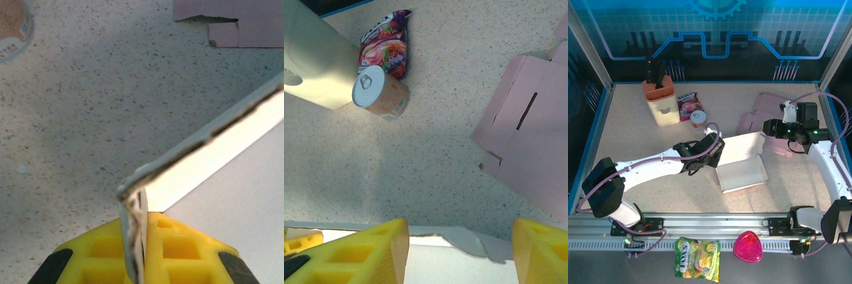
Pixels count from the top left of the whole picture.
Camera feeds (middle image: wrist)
TCP correction for the knife block at pixel (x=301, y=53): 0.254 metres to the left, 0.040 metres up
TCP correction for the snack packet at pixel (x=385, y=50): 0.136 metres to the left, 0.039 metres up
the can at pixel (x=378, y=94) left or right of hand: Left
the snack packet at pixel (x=385, y=50) z-depth: 0.426 metres
fingertip approach distance the knife block at pixel (x=301, y=53): 0.331 metres
